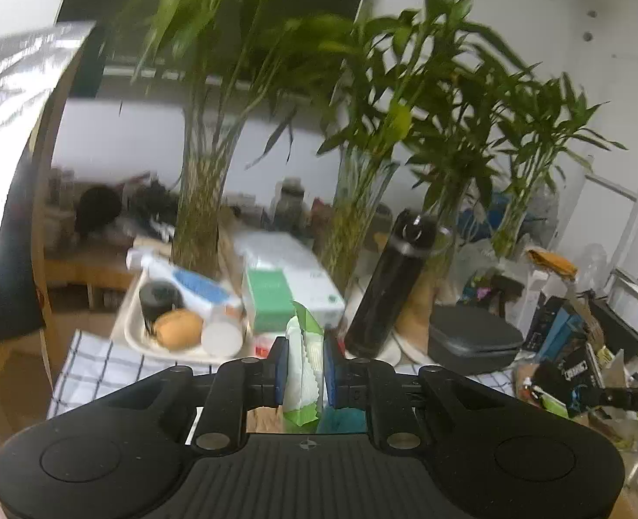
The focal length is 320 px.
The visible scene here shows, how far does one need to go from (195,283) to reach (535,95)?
847 mm

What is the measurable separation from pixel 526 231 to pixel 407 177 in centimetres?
62.1

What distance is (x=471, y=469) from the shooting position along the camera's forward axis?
47 mm

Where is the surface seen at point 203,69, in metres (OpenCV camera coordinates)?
(-0.162, -0.273, 0.380)

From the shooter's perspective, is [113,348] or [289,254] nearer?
[113,348]

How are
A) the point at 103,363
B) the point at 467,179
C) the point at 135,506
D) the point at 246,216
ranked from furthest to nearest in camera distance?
the point at 246,216
the point at 467,179
the point at 103,363
the point at 135,506

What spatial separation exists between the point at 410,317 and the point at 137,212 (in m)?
0.647

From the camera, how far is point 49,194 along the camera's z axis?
0.688 metres

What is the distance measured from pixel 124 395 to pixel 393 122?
0.411 metres

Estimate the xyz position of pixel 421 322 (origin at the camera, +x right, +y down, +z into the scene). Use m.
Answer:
(0.178, 0.107, 0.529)

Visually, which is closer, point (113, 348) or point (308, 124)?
point (113, 348)

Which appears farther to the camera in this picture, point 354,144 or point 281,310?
point 354,144

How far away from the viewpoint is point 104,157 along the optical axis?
848mm

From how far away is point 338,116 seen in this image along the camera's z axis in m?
0.498

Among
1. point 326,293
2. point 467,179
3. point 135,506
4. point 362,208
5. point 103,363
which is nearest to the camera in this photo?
point 135,506

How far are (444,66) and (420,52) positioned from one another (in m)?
0.054

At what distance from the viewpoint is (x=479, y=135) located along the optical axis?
579 millimetres

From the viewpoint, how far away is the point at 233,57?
381mm

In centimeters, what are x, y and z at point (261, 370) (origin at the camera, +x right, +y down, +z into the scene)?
(-1.9, 3.7, 10.2)

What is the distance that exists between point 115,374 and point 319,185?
88.8 centimetres

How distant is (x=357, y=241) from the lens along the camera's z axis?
570mm

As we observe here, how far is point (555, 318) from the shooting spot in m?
0.607

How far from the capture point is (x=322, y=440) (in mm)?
61
